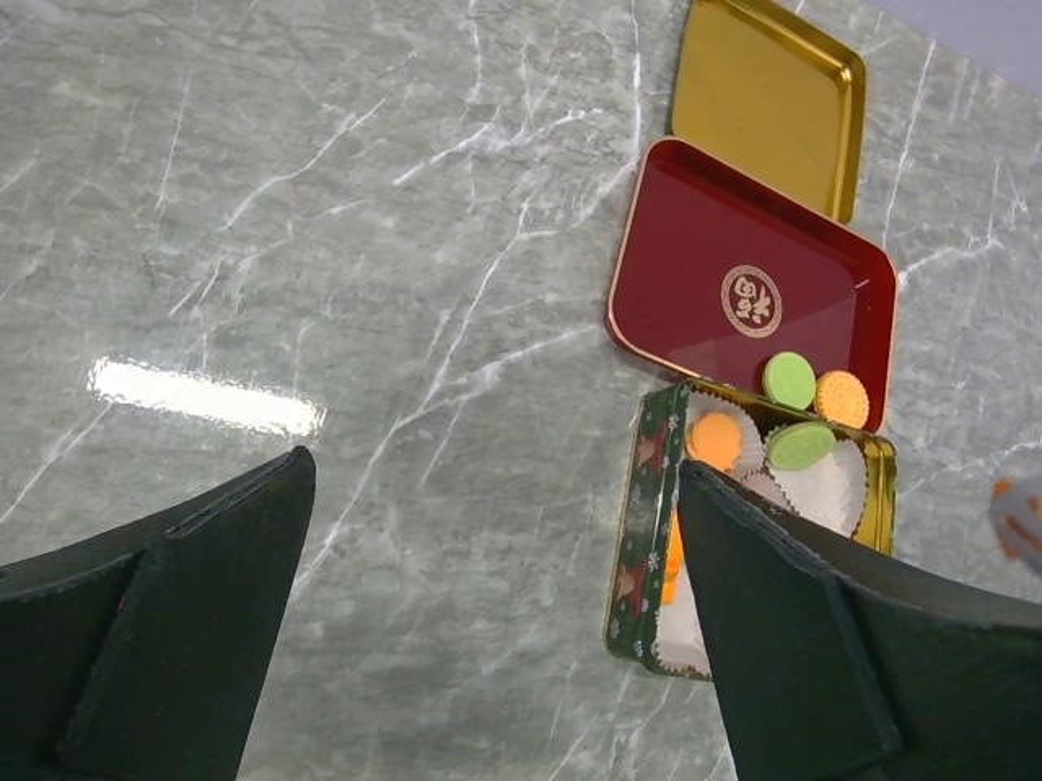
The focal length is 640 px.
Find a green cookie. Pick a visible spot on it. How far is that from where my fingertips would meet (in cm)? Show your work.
Where the fingertips would meet: at (493, 470), depth: about 14.9 cm
Green cookie: at (798, 446), depth: about 42.5 cm
Ahead = object depth - fingertip depth = 42.5 - 14.9 = 27.6 cm
Right of the fingertips: about 19.3 cm
Down from the fingertips: about 1.7 cm
Total distance = sqrt(ahead^2 + right^2 + down^2) = sqrt(27.6^2 + 19.3^2 + 1.7^2) = 33.7 cm
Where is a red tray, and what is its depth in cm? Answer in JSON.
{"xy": [733, 275], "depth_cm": 46.8}
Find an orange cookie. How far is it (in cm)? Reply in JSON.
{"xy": [840, 397], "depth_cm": 46.8}
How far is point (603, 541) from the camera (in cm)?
39.7
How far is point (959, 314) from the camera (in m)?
0.555
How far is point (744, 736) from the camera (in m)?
0.104
